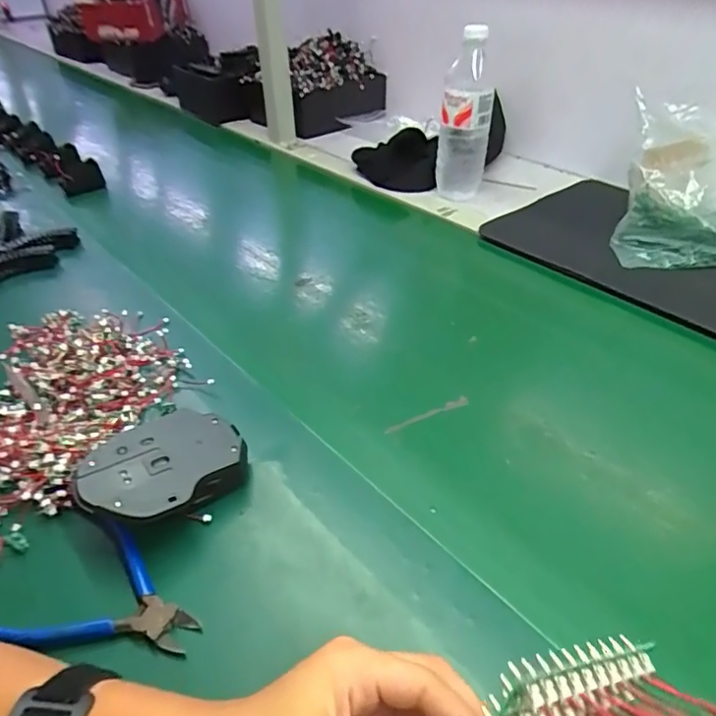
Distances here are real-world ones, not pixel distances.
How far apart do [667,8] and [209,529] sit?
3.363 ft

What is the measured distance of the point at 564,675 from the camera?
0.676 feet

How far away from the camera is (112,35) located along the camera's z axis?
4.695 ft

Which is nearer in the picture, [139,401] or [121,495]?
[121,495]

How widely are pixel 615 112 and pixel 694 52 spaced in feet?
0.45

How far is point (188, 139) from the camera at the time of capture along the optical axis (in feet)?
3.50

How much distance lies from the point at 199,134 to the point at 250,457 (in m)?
0.85

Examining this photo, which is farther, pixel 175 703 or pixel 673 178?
pixel 673 178

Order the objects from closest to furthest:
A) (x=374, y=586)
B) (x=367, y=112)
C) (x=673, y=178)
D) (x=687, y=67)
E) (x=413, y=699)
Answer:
(x=413, y=699) < (x=374, y=586) < (x=673, y=178) < (x=687, y=67) < (x=367, y=112)

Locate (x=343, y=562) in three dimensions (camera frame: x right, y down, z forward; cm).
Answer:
(-1.0, 13.8, 37.2)

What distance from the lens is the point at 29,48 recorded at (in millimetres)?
2112

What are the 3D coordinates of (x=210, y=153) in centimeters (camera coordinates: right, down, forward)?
(-29.0, -40.3, 108.4)

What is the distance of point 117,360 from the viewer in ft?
1.67

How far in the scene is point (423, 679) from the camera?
247 millimetres

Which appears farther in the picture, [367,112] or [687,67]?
[367,112]

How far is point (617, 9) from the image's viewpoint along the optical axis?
912 millimetres

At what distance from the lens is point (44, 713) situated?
0.815 ft

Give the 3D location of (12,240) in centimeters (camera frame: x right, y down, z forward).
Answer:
(-43.6, -14.8, 69.2)

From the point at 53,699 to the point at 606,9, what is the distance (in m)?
1.14

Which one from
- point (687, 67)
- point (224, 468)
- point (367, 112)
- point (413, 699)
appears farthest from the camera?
point (367, 112)

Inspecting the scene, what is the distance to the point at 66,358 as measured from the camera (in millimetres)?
515

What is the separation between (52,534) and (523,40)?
1.06 meters

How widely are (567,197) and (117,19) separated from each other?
1280 millimetres
